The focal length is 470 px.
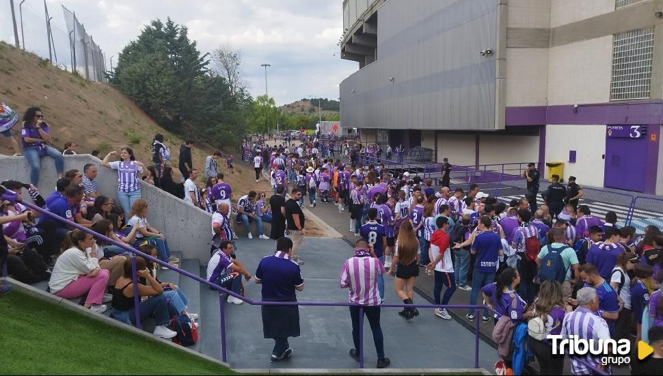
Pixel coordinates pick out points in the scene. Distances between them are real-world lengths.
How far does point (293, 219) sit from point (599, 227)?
5994 millimetres

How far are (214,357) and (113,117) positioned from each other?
20.7m

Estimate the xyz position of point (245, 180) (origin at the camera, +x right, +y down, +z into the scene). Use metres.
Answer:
(-5.28, -0.48, 28.84)

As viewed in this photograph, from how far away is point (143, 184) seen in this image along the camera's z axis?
33.8 feet

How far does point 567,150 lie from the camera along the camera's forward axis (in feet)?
73.9

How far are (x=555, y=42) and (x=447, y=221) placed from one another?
18448 mm

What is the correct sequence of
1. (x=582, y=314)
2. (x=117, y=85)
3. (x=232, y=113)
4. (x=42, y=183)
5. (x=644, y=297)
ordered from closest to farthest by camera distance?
(x=582, y=314) → (x=644, y=297) → (x=42, y=183) → (x=117, y=85) → (x=232, y=113)

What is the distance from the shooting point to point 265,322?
6219mm

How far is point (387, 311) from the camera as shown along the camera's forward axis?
8172 mm

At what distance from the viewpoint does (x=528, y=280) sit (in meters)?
8.14

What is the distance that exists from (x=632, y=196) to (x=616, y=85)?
8505mm

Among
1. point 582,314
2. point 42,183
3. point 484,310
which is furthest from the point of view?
point 42,183

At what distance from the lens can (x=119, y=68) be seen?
33.7 metres

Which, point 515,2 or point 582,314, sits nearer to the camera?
point 582,314

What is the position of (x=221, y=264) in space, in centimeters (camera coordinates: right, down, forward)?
(-179, 124, 759)

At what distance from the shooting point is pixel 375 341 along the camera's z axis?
6348 mm

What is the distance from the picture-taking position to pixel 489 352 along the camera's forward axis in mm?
6801

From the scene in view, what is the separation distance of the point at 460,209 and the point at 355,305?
5523 millimetres

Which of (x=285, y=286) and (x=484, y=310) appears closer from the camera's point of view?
(x=285, y=286)

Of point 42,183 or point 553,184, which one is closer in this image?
point 42,183

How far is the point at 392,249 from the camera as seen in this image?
11828 mm

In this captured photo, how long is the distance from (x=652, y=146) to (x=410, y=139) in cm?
2545

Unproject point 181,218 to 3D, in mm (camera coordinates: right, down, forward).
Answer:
(-3380, 685, 10547)
